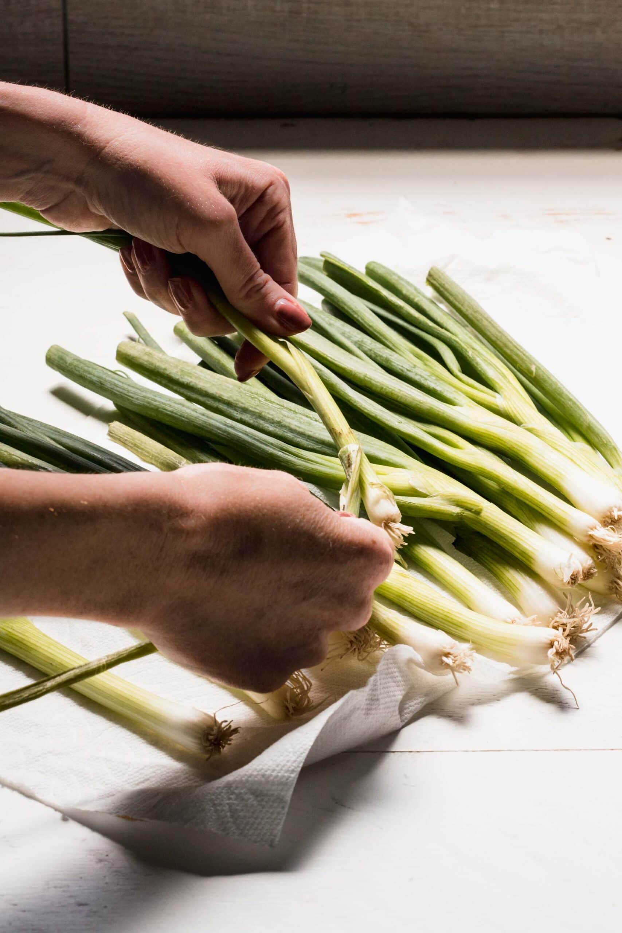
Prompt: How far is the single green onion seen at column 476, row 624 located from the green onion seen at column 327, row 412? Tell me briefly.
Response: Best guess: 3.8 inches.

Prompt: The single green onion seen at column 476, row 624 — depth? Answer in a sentence.
Response: Its depth is about 22.1 inches.

